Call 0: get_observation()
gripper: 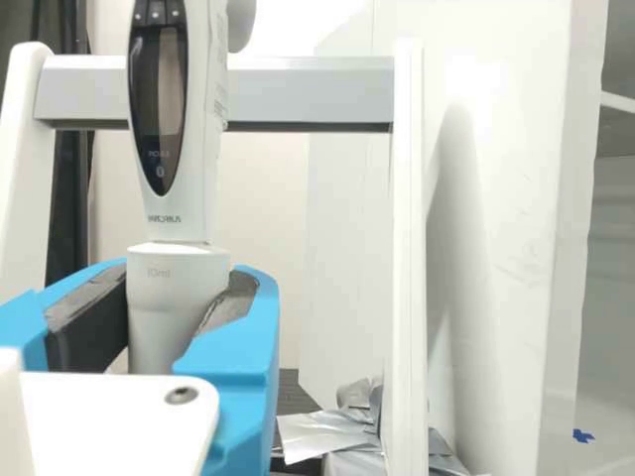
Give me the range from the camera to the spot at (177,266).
0.109 m

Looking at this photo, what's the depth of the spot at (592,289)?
0.526 m

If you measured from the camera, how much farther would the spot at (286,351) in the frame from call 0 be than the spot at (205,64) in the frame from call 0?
1.059 m

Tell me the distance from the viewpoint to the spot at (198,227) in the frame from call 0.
0.116 m

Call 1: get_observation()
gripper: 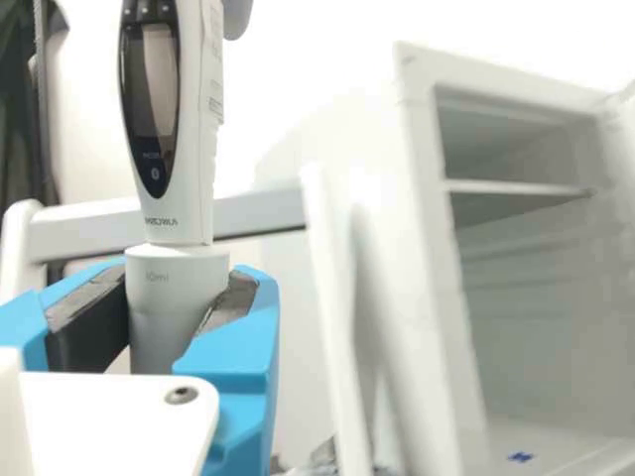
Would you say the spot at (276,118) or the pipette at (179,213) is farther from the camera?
the spot at (276,118)

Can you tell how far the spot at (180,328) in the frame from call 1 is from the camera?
0.112 m

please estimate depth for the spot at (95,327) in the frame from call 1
0.102 m

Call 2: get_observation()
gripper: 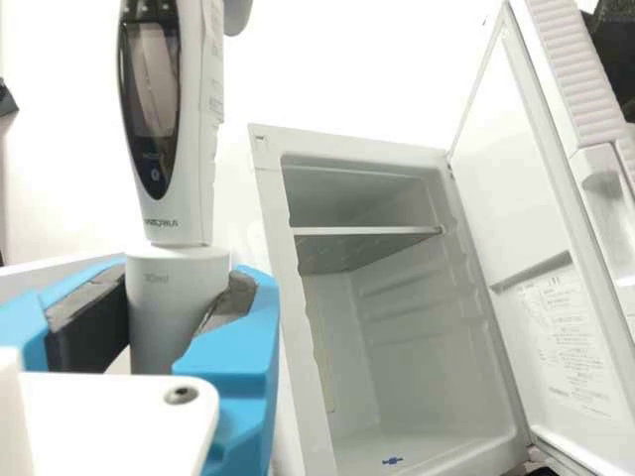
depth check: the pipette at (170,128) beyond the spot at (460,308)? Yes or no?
no

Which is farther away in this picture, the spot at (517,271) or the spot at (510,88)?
the spot at (517,271)

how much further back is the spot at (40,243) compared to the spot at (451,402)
0.539 m

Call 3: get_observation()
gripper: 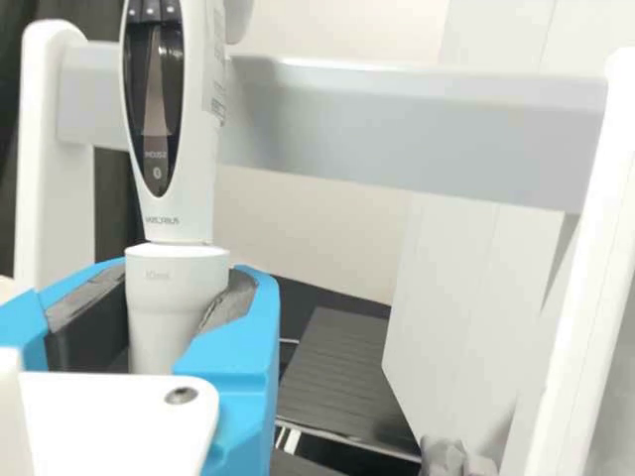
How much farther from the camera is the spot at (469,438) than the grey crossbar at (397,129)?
0.143 m

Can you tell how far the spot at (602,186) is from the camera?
0.159 m

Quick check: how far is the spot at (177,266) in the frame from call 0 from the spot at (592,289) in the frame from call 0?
0.554 m

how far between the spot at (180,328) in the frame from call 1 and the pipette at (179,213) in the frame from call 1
0.030 m

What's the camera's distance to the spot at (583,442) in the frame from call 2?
0.445 m

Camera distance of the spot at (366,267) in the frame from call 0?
0.417 m

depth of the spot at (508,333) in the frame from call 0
0.278 m

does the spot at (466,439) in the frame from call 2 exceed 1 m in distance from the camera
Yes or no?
no

